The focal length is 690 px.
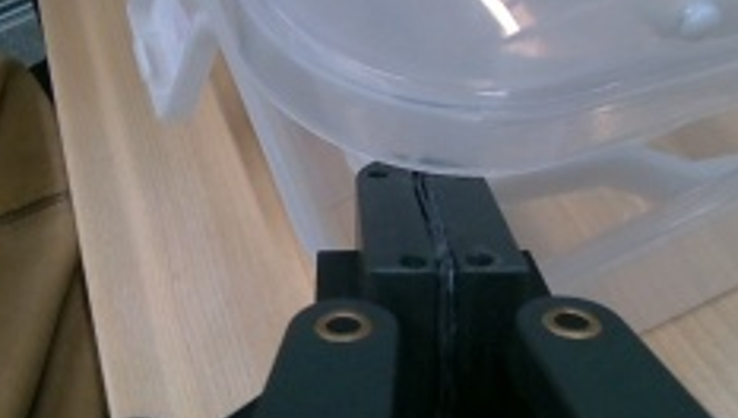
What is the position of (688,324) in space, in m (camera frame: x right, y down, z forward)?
(0.102, 0.037, 0.224)

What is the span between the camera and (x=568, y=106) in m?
0.105

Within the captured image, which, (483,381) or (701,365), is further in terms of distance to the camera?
(701,365)

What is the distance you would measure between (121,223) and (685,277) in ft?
0.697

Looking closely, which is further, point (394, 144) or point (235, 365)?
point (235, 365)

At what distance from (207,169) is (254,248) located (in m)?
0.047

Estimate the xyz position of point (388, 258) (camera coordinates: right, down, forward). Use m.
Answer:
(0.002, 0.006, 0.082)

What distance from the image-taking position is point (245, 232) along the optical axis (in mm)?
272

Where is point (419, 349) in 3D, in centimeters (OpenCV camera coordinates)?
(0.6, 1.6, 8.1)

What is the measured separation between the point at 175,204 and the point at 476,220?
216mm

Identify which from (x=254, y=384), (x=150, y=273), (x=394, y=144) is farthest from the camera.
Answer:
(x=150, y=273)

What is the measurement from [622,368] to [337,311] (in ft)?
0.093

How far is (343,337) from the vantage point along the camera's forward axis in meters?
0.070

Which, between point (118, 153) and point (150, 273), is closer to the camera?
point (150, 273)

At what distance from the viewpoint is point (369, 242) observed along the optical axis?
0.085 metres

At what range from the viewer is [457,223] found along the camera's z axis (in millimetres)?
91

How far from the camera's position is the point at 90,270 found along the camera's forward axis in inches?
10.92

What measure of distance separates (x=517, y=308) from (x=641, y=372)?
0.019 meters

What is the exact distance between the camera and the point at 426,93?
9.8 cm

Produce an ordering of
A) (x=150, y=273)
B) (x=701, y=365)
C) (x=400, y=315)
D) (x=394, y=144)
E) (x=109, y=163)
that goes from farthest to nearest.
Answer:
(x=109, y=163), (x=150, y=273), (x=701, y=365), (x=394, y=144), (x=400, y=315)

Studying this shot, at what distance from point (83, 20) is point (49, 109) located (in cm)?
5.1

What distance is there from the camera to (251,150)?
0.956 ft

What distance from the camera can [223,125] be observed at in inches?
11.90
